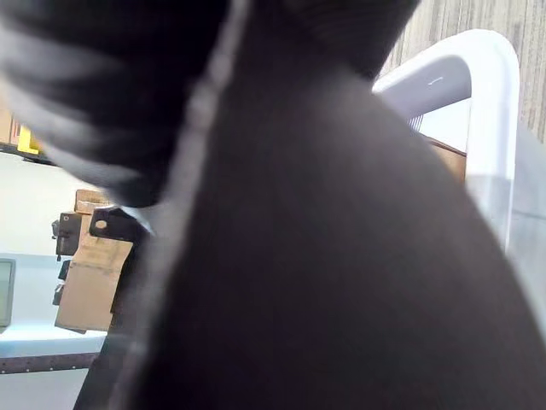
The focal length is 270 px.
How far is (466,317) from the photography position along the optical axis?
73 mm

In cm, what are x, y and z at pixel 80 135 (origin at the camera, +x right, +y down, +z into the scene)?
(-4.3, -2.0, 6.5)

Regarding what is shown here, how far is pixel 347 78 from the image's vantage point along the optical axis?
0.06m

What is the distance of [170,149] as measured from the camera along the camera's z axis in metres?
0.07

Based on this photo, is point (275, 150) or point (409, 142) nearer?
point (275, 150)

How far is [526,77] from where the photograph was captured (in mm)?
632

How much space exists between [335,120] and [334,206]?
21mm

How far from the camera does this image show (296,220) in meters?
0.05

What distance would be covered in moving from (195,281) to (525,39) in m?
1.01

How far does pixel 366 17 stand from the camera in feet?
0.19

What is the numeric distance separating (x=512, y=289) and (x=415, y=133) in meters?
0.07

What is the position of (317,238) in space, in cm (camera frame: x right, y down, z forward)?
(1.2, 0.4, 5.5)

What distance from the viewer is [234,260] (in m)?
0.05

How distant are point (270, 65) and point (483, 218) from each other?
0.11m

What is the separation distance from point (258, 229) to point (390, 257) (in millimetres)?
36

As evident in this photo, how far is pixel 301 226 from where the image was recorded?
0.175ft

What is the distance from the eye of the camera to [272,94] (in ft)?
0.18

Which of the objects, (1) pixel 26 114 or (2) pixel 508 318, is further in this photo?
(2) pixel 508 318

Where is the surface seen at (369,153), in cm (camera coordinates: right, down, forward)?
(2.8, -1.6, 6.7)

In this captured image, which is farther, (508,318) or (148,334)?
(508,318)

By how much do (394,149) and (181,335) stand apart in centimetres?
6.9
